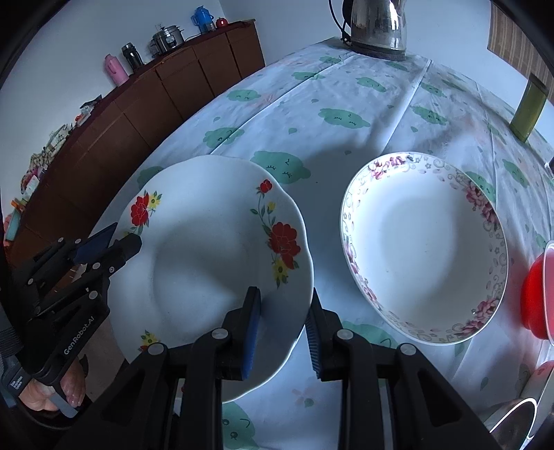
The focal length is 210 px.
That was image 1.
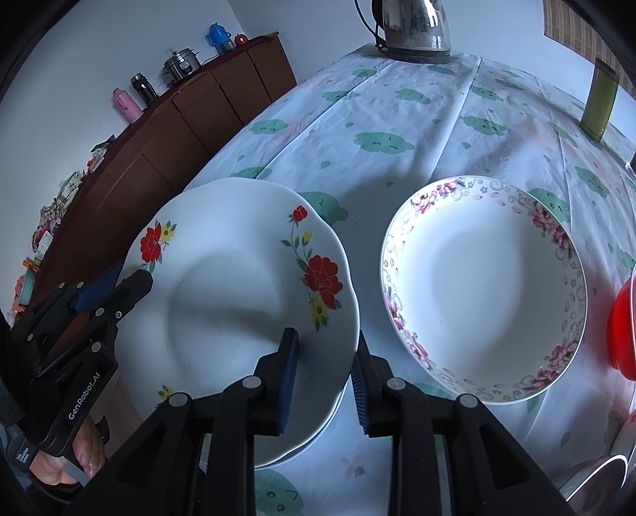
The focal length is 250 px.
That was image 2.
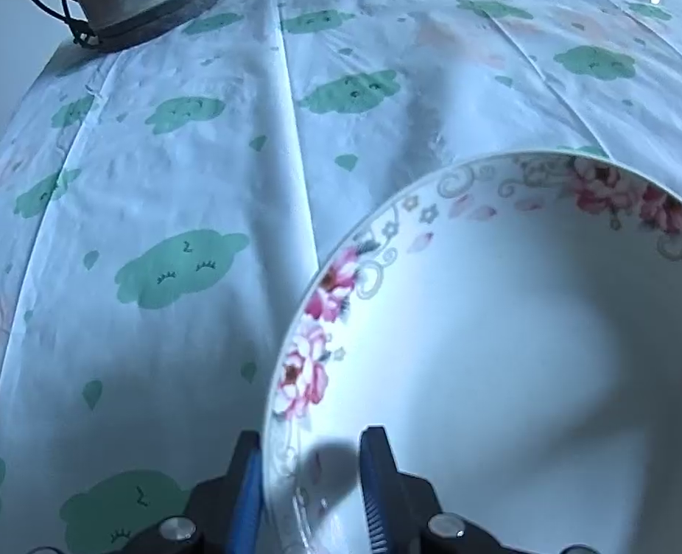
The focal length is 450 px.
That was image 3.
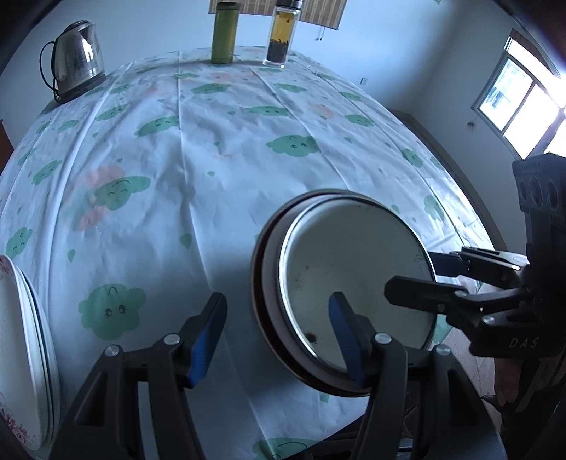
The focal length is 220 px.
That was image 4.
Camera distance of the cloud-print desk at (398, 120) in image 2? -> approximately 25.9 centimeters
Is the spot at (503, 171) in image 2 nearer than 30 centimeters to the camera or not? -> yes
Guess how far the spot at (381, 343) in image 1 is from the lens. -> approximately 13.4 centimeters
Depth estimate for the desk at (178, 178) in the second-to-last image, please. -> approximately 24.9 centimeters
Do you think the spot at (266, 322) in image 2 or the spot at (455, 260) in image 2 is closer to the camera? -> the spot at (266, 322) in image 2
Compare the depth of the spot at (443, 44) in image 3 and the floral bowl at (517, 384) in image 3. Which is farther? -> the spot at (443, 44) in image 3
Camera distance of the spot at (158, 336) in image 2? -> approximately 14.7 centimeters
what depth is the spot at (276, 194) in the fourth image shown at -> approximately 20.5 centimeters
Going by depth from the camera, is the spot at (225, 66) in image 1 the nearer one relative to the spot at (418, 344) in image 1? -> no
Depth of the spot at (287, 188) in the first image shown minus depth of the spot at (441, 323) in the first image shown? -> approximately 8.4 centimeters
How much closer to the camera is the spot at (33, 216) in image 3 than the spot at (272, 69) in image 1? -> 8.5 centimeters
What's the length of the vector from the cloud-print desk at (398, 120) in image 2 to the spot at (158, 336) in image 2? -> approximately 34.8 centimeters
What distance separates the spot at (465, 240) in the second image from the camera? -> approximately 17.3 centimeters
